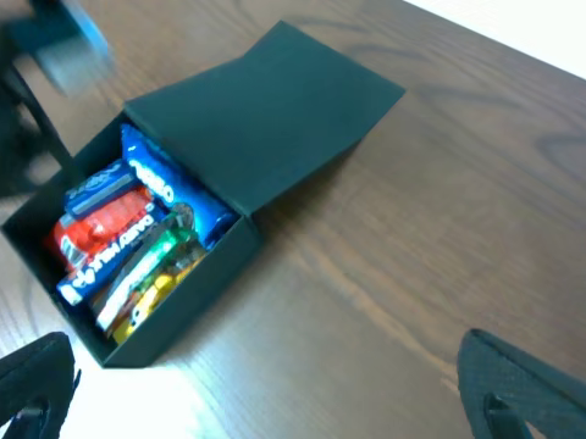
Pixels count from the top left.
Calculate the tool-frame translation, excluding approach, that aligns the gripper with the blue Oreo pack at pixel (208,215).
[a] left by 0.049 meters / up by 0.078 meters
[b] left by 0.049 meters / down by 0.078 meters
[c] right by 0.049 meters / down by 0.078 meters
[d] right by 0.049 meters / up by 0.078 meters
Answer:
[b]
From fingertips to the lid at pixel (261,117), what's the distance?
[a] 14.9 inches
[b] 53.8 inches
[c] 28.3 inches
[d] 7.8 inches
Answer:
[a]
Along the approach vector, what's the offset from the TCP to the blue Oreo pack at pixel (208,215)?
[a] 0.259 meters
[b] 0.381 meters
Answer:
[a]
